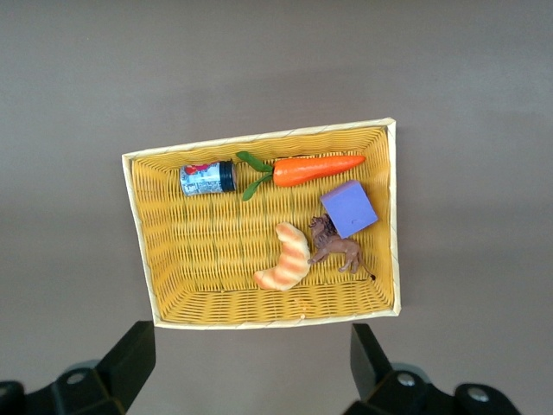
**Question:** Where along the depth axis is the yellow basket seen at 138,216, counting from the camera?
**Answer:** 0.504 metres

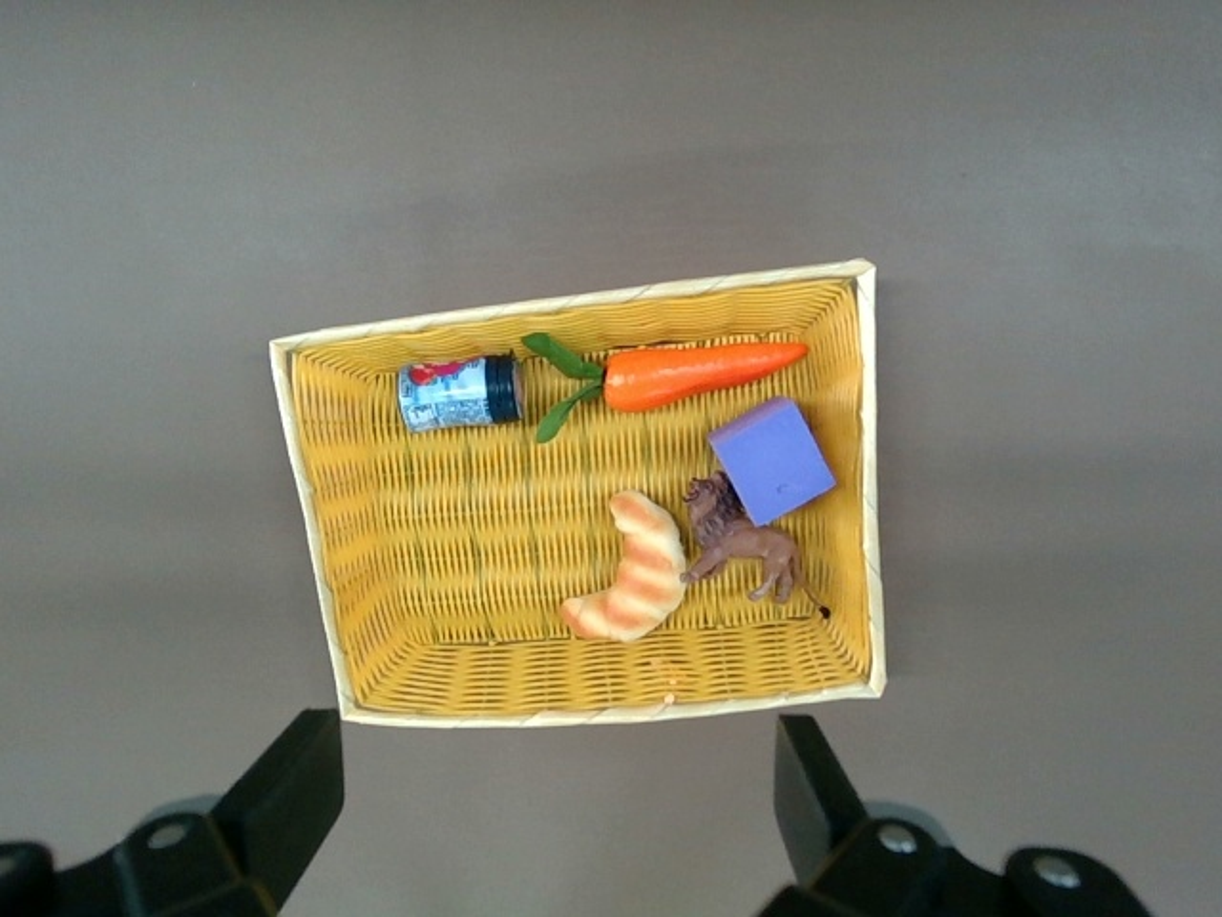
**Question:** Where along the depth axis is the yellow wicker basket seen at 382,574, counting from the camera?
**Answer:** 0.569 metres

